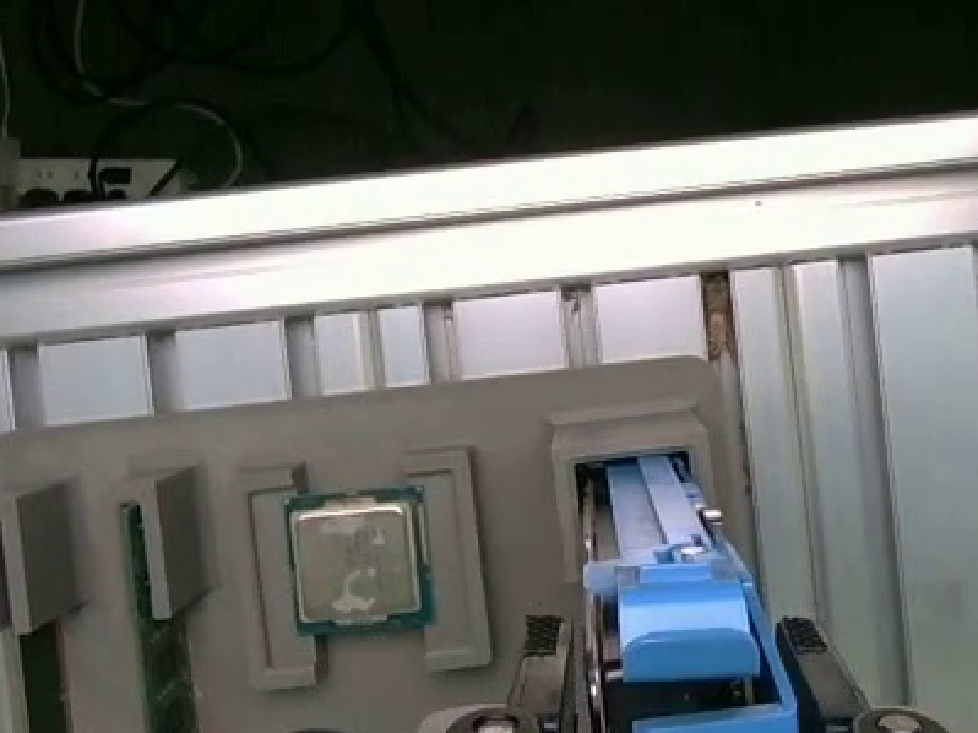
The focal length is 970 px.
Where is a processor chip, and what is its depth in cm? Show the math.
Location: (359, 562)
Edge pixels: (352, 493), (366, 630)
Apparent size = √((366 − 352)² + (630 − 493)²) = 138 px
Physical size ≈ 3.7 cm
Depth = focal length × physical size ÷ apparent size = 970 × 3.7 ÷ 138 = 26.0 cm
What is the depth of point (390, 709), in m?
0.27
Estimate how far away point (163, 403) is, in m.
0.28
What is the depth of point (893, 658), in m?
0.28
